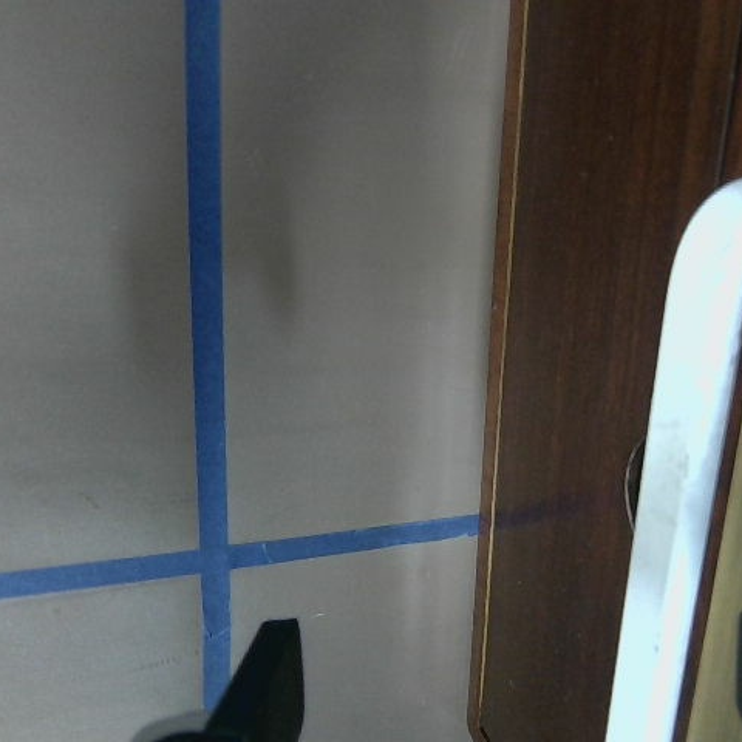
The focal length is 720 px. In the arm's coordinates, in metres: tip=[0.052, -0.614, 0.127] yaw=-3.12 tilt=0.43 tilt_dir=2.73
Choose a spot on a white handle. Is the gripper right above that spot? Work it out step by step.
White handle: pixel (704, 464)
Going straight down, the gripper lands at: (360, 436)
Gap right in the image ≈ 0.022 m
Gap up in the image ≈ 0.049 m (as if seen from straight overhead; perspective puts the point's pixel below the landing spot)
Image right, in the arm's axes = (cos(yaw), sin(yaw)) = (cos(-3.12), sin(-3.12)) = (-1.000, -0.022)
Image up, in the arm's axes = (-sin(yaw), cos(yaw)) = (0.022, -1.000)
Move = gap right × image right + gap up × image up = 0.022 × (-1.000, -0.022) + 0.049 × (0.022, -1.000) = (-0.021, -0.049) m
New position = tip + move = (0.052, -0.614) + (-0.021, -0.049) = (0.031, -0.663) m
Length of the move = √((-0.021)² + (-0.049)²) = 0.053 m
Lined up (within 0.02 m)? 0.053 ≥ 0.02, so no
